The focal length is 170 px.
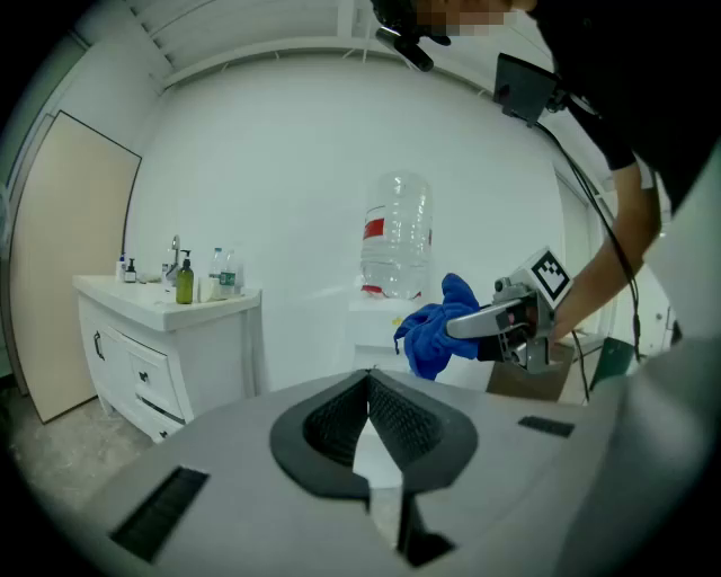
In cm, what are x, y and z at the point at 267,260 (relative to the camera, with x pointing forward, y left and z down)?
(77.4, 47.2, -13.2)

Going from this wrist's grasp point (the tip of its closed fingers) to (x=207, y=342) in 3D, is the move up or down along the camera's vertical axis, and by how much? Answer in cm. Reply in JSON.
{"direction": "down", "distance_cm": 13.8}

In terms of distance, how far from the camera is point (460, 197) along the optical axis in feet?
2.715

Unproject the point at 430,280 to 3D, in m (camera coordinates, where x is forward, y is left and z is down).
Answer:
(0.818, -0.342, -0.037)

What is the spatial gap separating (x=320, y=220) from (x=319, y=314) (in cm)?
46.1

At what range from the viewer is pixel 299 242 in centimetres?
78.3

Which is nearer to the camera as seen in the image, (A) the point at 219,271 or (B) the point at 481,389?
(A) the point at 219,271

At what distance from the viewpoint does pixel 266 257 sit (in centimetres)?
77.4

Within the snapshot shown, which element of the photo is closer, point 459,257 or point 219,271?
point 219,271

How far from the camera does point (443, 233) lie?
82.4 cm

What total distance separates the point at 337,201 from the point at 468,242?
2.393ft

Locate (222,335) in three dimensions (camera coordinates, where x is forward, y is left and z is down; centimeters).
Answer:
(54.6, 55.2, 18.9)

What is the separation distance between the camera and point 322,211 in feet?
2.595

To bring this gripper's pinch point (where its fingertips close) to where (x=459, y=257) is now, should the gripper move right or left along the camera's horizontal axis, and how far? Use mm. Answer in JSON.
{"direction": "right", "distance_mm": 503}

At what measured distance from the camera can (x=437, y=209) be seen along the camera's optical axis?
823 mm

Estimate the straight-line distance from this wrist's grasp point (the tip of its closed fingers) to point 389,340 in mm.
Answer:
362

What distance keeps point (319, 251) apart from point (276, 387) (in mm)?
753

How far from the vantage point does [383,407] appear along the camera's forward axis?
0.284 feet

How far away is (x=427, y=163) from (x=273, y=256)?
98.7 centimetres

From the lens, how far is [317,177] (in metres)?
0.792

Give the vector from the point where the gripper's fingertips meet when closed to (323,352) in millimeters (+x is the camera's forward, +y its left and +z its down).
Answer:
(674, 196, 261)

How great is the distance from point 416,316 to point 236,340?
782 millimetres

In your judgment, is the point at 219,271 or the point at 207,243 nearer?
the point at 219,271

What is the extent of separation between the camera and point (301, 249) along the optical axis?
0.783 m

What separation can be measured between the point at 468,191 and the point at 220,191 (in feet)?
4.861
